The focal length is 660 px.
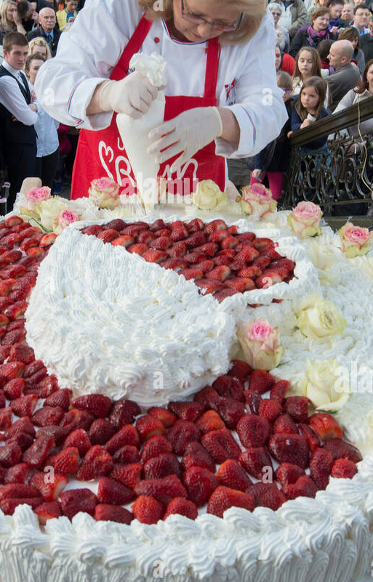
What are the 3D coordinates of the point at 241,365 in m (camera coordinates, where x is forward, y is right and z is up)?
(1.73, 0.14, -0.19)

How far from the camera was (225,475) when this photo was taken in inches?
55.9

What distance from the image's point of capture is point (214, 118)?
6.42ft

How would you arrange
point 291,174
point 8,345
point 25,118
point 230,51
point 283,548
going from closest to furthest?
point 283,548
point 8,345
point 230,51
point 25,118
point 291,174

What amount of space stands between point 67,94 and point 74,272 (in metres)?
0.60

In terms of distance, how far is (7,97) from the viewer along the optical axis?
4.16m

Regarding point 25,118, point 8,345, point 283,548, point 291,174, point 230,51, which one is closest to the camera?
point 283,548

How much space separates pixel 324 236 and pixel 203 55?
0.80 m

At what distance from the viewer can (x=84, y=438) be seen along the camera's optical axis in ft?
4.77

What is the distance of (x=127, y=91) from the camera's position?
179 cm

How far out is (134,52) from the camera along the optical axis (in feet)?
6.98

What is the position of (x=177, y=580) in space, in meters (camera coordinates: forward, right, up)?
(1.28, -0.02, -0.53)

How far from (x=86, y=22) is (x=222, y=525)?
157 centimetres

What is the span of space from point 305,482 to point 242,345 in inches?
16.1

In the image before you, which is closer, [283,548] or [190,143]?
[283,548]

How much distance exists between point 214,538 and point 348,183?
373 centimetres

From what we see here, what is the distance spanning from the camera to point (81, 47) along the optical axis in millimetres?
2084

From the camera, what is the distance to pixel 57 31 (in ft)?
23.2

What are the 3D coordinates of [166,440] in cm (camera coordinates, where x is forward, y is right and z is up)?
(148, -5, -33)

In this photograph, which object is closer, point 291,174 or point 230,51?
point 230,51

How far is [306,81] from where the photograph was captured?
4943 millimetres

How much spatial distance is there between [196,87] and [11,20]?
488 cm

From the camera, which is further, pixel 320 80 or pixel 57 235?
pixel 320 80
